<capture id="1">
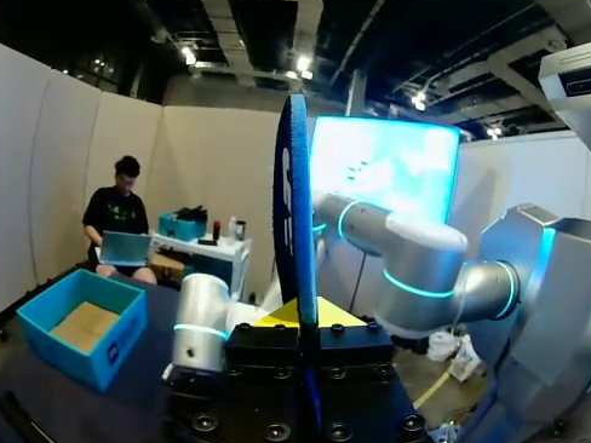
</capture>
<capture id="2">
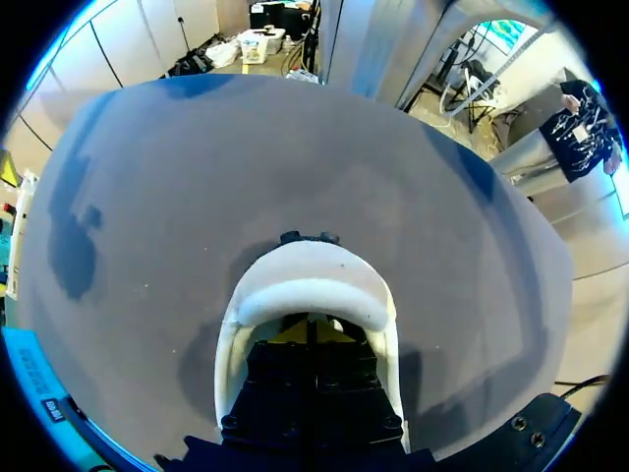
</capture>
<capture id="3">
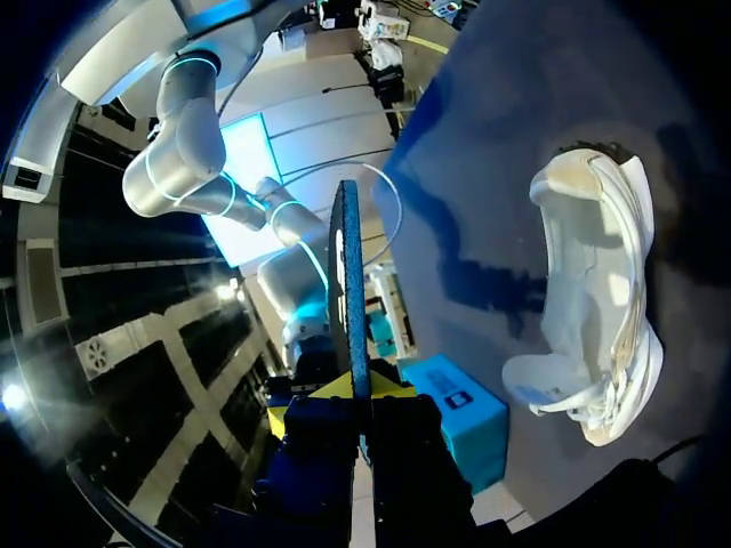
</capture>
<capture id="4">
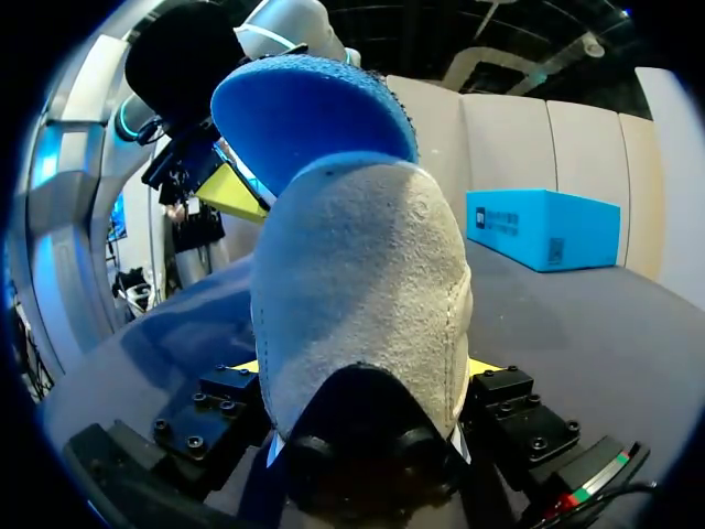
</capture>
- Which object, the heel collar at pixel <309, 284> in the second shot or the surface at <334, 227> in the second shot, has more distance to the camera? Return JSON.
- {"answer": "surface at <334, 227> in the second shot"}
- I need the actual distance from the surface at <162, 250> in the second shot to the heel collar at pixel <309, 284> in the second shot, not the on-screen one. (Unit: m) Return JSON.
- {"answer_m": 0.17}
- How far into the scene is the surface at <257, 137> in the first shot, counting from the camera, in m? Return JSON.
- {"answer_m": 2.31}
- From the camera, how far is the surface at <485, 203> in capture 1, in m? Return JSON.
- {"answer_m": 2.23}
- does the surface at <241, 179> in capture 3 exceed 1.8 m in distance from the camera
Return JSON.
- {"answer": false}
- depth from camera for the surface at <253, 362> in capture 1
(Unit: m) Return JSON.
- {"answer_m": 0.08}
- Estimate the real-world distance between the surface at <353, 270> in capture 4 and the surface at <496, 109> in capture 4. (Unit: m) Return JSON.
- {"answer_m": 2.21}
